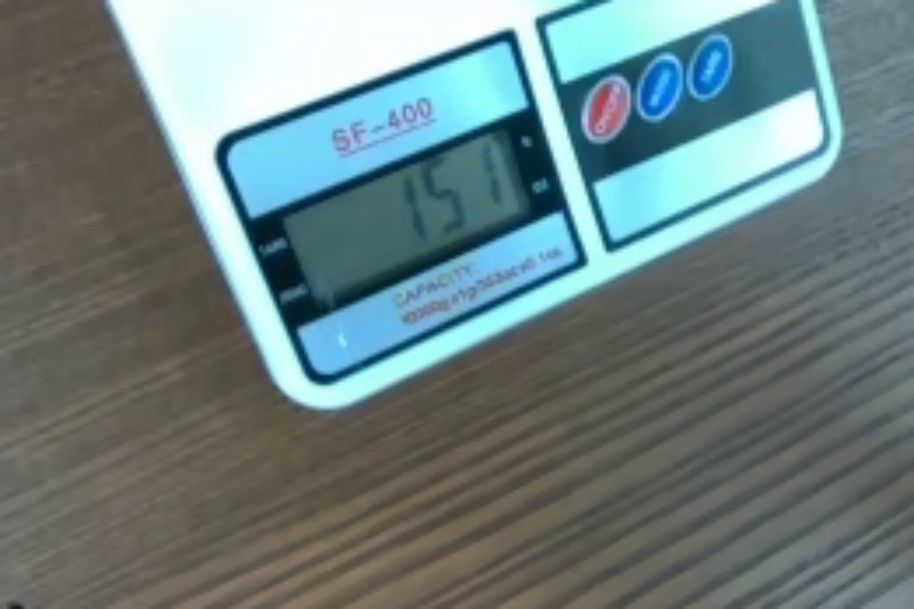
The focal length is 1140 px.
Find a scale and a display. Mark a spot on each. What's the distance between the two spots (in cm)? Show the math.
Scale: at (478, 113), depth: about 24.3 cm
Display: at (386, 229), depth: about 23.9 cm
Offset in the image plane: about 3.1 cm
Depth offset = 24.3 - 23.9 = 0.4 cm
Distance = sqrt(offset in the image plane^2 + depth offset^2) = sqrt(3.1^2 + 0.4^2) = 3.1 cm
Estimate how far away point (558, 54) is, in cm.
24.9
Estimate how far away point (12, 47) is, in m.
0.224
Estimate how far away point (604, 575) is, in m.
0.285
